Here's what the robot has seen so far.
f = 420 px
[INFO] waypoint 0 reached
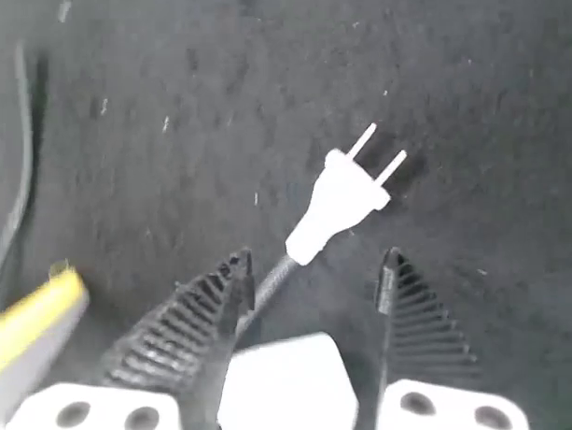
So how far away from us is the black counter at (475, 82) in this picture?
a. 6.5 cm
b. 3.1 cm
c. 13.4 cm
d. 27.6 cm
c

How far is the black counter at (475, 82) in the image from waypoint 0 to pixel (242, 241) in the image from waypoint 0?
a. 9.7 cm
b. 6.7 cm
a

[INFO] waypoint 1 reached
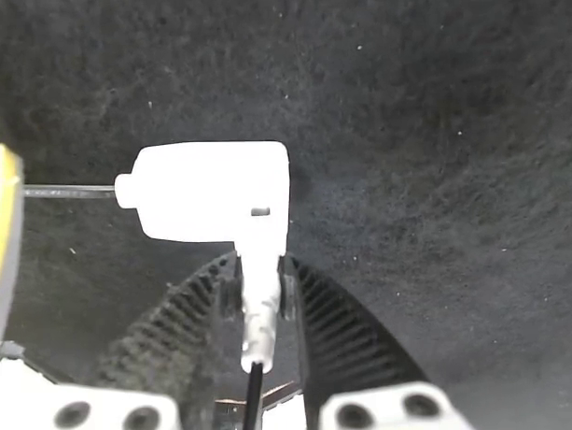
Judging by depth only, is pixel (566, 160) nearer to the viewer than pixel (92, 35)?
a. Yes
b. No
b

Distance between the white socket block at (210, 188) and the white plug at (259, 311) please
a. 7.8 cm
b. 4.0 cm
b

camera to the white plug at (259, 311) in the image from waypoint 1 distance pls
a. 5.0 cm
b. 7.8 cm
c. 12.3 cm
c

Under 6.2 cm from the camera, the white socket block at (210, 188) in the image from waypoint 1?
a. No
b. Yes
a

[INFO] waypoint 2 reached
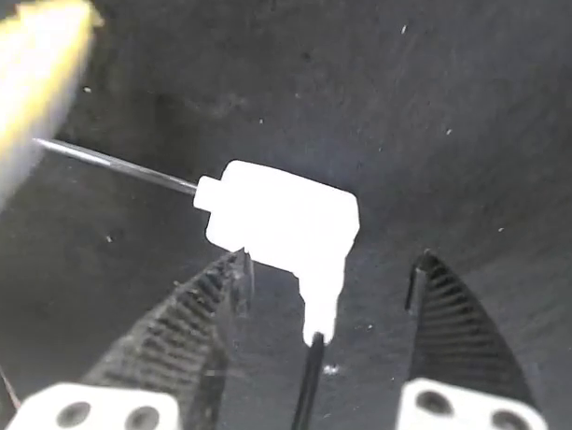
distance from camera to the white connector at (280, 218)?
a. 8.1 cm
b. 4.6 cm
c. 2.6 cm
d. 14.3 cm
d

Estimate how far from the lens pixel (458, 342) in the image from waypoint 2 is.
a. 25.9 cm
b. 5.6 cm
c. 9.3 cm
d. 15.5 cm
c

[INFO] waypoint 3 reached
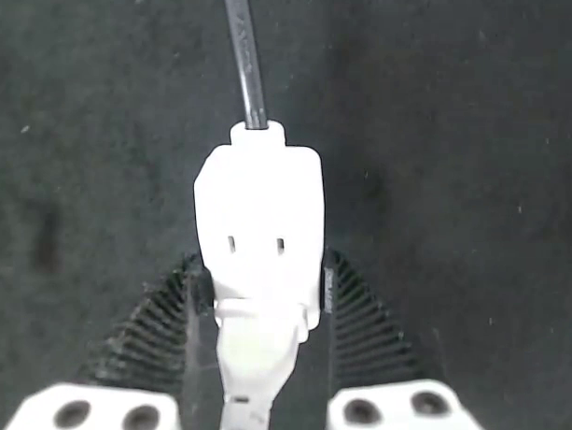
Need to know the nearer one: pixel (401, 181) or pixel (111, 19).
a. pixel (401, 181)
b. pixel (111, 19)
b

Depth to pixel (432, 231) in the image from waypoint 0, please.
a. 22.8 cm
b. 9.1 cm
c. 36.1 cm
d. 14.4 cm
d

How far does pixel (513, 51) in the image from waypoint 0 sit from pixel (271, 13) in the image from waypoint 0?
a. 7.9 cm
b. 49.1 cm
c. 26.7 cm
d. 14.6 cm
a

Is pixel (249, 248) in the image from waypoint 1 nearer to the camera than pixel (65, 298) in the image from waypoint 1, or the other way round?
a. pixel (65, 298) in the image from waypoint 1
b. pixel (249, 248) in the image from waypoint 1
b

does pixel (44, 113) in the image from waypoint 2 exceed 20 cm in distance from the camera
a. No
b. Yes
a

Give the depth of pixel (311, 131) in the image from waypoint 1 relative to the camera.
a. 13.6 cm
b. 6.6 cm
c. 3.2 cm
a

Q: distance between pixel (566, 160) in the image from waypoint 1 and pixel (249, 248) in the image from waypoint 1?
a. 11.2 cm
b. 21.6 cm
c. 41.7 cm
a

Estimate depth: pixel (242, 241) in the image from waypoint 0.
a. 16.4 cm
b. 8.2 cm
a

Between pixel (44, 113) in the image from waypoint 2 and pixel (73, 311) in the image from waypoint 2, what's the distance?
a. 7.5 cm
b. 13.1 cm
b

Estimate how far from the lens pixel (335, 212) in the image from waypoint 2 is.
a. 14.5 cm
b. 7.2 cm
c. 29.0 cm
a

